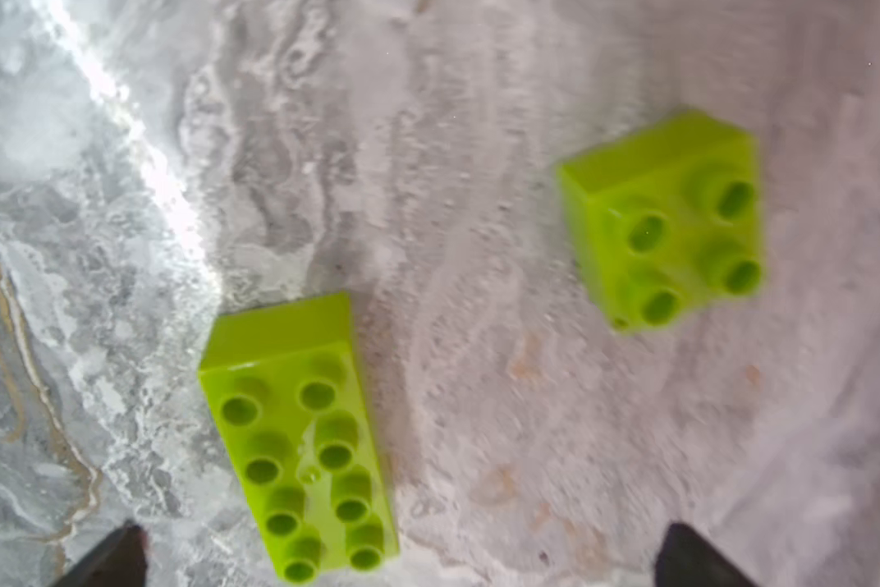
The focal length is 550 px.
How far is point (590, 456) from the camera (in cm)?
15.8
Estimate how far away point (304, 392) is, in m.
0.114
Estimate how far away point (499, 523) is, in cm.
16.7
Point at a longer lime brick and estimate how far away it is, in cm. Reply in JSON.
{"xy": [279, 368], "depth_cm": 11.3}
